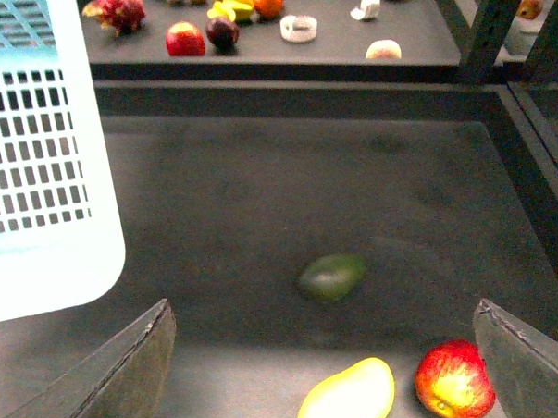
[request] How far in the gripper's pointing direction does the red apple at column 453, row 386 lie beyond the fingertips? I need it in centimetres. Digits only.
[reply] 14.9
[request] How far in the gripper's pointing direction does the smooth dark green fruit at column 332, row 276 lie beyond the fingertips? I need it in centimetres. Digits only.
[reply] 28.8
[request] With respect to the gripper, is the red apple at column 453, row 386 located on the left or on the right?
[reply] right
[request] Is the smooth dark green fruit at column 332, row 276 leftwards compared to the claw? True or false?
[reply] False.
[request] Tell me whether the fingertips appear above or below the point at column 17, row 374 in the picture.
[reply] Above.
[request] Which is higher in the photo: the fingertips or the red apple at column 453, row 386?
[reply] The fingertips.
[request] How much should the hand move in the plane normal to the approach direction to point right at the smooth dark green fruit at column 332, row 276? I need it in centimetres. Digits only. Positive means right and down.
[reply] 4.8, 21.3
